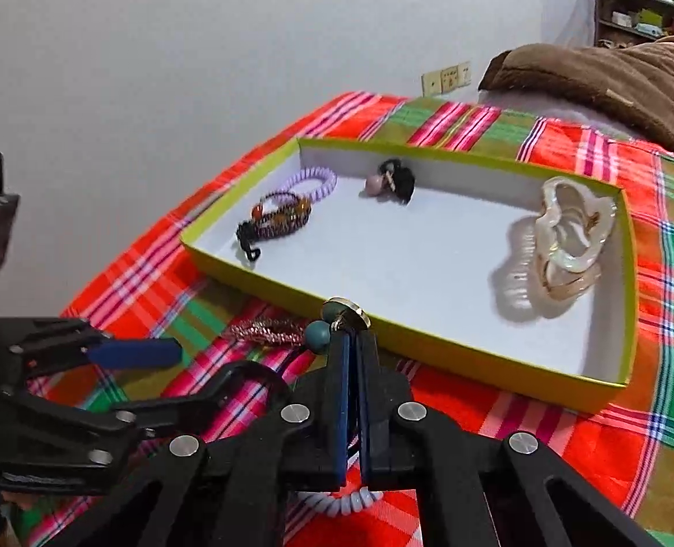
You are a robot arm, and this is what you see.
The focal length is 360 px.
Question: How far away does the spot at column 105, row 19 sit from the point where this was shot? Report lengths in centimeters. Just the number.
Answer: 51

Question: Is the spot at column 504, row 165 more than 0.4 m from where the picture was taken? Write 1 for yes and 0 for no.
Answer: 0

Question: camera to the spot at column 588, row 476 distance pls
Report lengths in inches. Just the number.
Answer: 4

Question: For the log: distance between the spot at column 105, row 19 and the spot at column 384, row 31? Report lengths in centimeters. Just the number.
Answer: 77

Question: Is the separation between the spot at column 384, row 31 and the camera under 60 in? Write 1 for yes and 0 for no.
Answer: 1

